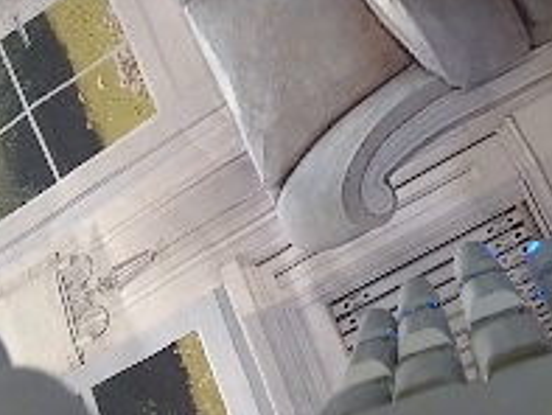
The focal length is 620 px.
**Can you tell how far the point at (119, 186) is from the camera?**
It's 0.645m away.

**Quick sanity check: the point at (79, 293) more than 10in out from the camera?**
Yep.

